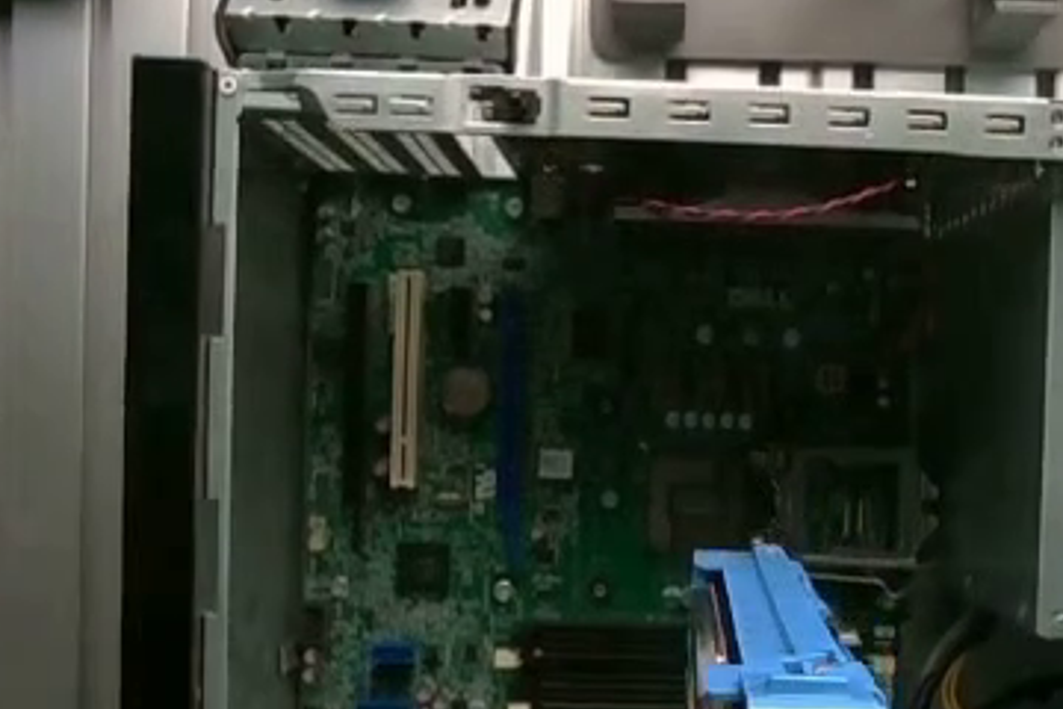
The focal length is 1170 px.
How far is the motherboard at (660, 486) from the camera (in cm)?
46.8
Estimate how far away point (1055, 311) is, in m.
0.342
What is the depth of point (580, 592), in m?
0.477
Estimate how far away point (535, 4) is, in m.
0.489
